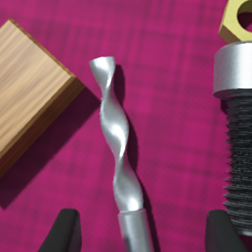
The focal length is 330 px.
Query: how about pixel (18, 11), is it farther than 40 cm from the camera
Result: no
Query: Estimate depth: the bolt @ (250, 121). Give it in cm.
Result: The bolt @ (250, 121) appears at a camera distance of 13.1 cm.
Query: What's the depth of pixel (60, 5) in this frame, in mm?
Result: Seen from the camera, pixel (60, 5) lies at a depth of 168 mm.
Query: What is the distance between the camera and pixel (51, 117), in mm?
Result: The range from the camera to pixel (51, 117) is 155 mm.
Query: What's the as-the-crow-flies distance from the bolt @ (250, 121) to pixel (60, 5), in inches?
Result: The vector from the bolt @ (250, 121) to pixel (60, 5) has a length of 4.3 in.
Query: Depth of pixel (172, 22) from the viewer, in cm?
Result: Relative to the camera, pixel (172, 22) sits at a depth of 16.1 cm.
